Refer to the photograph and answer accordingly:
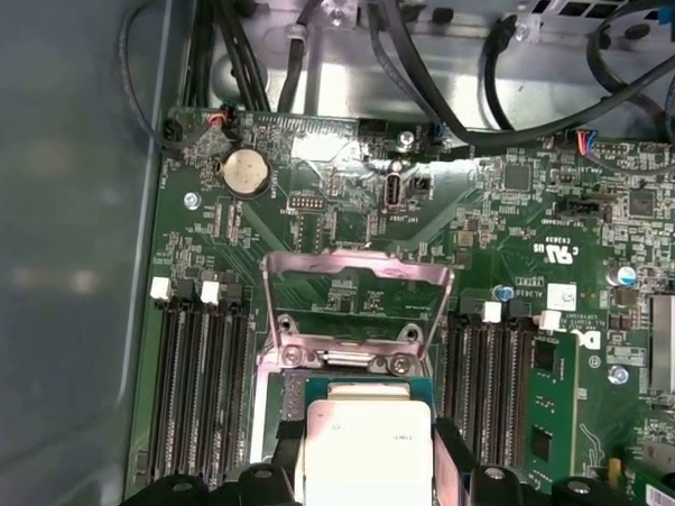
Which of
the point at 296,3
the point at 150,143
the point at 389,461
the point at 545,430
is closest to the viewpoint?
the point at 389,461

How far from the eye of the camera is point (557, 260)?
7.81 inches

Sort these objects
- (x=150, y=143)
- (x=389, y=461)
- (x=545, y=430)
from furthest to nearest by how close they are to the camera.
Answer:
(x=150, y=143)
(x=545, y=430)
(x=389, y=461)

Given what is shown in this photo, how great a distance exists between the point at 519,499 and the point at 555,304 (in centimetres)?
12.1

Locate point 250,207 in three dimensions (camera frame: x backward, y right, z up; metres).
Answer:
(-0.202, -0.039, 0.021)

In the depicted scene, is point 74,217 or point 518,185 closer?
point 74,217

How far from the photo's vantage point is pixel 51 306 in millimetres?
137

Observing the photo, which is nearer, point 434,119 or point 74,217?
point 74,217

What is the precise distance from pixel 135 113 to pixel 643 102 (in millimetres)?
220

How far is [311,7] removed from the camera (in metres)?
0.216

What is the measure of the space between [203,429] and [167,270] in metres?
0.070

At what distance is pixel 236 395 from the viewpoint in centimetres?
19.2

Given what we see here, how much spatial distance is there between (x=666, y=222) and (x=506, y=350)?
0.317 ft

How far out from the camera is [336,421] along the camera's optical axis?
148mm

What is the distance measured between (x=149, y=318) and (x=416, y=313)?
0.382ft

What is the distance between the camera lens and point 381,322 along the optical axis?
7.72 inches

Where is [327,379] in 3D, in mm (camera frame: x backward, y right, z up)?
(-155, -3, -44)

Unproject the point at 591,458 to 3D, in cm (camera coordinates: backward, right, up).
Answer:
(-19.0, 11.1, -9.0)

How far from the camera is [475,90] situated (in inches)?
8.66

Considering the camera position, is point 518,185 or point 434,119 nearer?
point 434,119

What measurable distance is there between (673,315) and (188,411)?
0.687ft

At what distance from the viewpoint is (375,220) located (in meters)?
0.201

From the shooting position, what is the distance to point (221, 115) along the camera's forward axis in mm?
184
